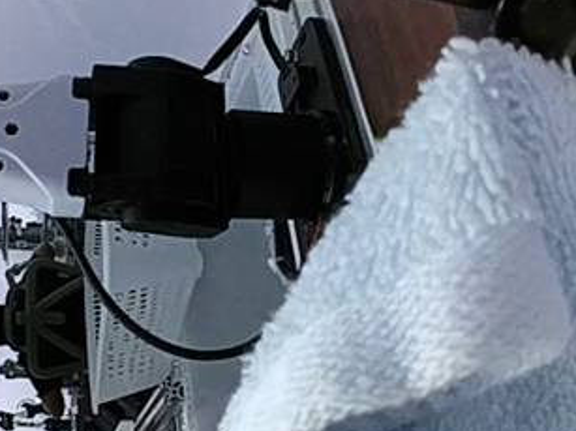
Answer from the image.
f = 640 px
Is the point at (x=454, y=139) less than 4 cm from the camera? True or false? false
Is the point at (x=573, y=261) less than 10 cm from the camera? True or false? true
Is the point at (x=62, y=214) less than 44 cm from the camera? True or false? true
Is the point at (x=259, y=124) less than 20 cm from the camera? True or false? false
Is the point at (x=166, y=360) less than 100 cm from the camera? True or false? true
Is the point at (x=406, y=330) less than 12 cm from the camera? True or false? true
